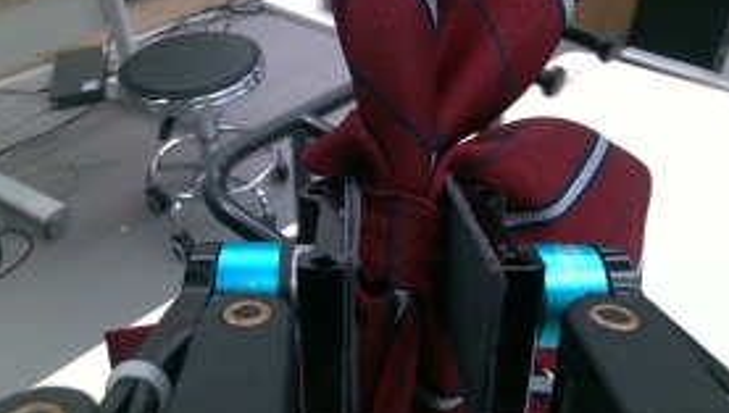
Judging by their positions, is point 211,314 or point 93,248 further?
point 93,248

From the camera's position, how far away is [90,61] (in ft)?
7.102

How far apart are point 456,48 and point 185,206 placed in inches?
57.67

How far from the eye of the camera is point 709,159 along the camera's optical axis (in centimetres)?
50.8

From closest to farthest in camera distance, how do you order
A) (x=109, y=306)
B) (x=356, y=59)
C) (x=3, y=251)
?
(x=356, y=59) < (x=109, y=306) < (x=3, y=251)

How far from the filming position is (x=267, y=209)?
4.820ft

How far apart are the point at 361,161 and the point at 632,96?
583 mm

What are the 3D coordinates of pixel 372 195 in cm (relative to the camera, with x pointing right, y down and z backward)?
(0.1, -0.2, -9.6)

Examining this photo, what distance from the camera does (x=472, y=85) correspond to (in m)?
0.101

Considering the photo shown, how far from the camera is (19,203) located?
143.2cm

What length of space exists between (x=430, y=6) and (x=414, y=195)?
0.102 ft

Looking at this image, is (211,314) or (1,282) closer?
(211,314)

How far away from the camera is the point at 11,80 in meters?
2.154

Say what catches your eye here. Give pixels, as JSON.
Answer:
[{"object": "red striped bow tie", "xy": [443, 80]}]

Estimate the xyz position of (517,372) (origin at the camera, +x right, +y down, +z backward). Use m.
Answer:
(0.020, 0.022, -0.077)

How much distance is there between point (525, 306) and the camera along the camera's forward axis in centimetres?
7.4

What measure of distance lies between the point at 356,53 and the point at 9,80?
8.286 ft

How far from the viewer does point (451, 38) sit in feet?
0.325
